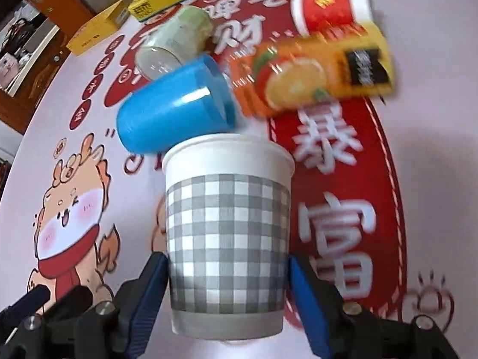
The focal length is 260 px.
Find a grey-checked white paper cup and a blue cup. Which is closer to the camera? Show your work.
Grey-checked white paper cup: pixel (227, 196), depth ≈ 10.3 cm
Blue cup: pixel (187, 103), depth ≈ 20.0 cm
Compare the depths: 10.3 < 20.0
Closer: grey-checked white paper cup
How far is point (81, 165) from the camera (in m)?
0.319
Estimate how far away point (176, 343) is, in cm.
17.5
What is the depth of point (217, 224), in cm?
10.3
